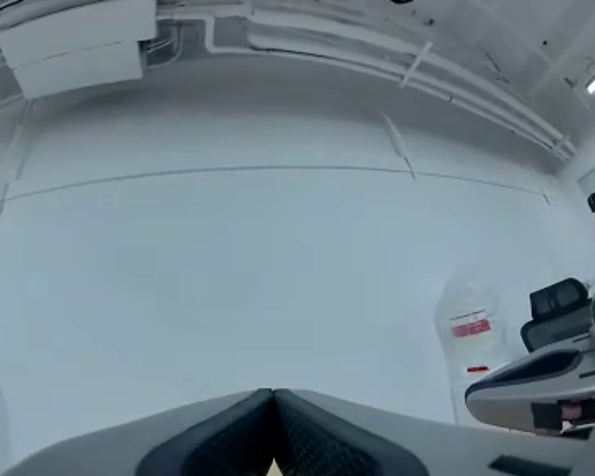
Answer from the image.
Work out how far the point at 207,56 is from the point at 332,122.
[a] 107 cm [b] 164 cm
a
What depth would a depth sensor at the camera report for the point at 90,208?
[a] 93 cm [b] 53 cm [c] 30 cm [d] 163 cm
a
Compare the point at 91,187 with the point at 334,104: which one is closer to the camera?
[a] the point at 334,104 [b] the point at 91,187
b
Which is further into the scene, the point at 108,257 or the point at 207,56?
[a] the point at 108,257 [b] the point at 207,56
b
